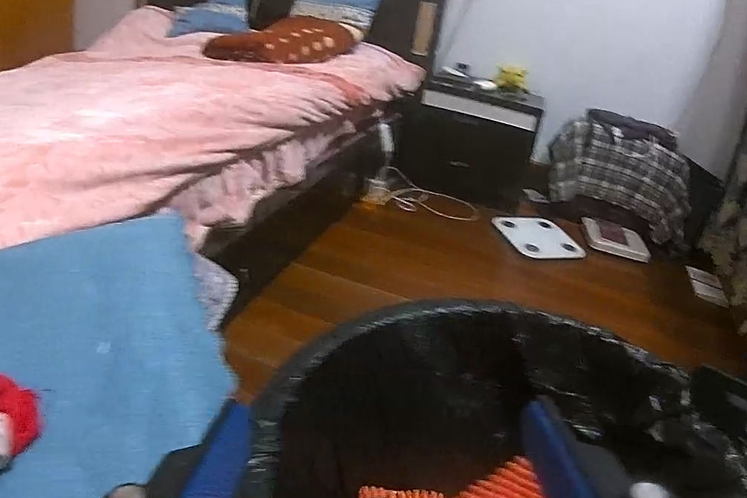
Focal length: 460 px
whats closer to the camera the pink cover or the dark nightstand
The pink cover
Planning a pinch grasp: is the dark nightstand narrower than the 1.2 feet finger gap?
Nope
